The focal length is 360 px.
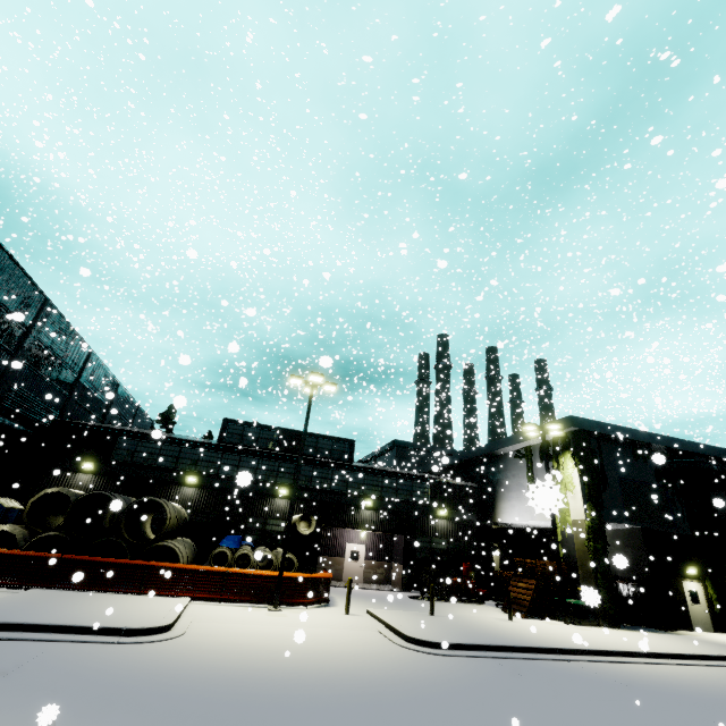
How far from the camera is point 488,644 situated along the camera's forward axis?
12.0 m

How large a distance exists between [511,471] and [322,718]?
24040 mm

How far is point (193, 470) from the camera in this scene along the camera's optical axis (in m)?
24.1

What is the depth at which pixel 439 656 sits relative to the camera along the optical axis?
11188 millimetres

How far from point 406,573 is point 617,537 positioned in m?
13.6

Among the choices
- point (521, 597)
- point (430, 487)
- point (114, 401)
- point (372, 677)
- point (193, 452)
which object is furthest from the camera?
point (114, 401)

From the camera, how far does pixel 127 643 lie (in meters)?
9.28

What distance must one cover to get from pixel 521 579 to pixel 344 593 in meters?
10.1

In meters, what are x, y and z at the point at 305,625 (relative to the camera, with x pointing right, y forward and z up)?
(-2.05, 12.99, -9.40)

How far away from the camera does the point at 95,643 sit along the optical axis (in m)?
9.09

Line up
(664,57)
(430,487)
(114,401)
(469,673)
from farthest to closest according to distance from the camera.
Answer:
(114,401), (430,487), (469,673), (664,57)

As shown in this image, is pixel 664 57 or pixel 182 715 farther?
pixel 664 57

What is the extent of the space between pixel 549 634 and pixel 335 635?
29.9 feet

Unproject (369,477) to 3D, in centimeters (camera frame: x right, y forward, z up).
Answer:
(47, 2728, -857)

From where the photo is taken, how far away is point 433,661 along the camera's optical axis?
34.7 ft

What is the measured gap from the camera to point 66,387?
1138 inches

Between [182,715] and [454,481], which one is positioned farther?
[454,481]

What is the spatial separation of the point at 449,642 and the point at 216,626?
7.59m

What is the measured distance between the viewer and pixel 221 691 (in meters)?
7.22

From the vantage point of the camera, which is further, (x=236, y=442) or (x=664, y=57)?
(x=236, y=442)

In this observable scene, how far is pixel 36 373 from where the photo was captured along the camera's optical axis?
24.8 meters

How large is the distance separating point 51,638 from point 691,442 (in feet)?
108

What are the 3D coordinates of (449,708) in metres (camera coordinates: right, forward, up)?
(1.81, 7.56, -7.19)
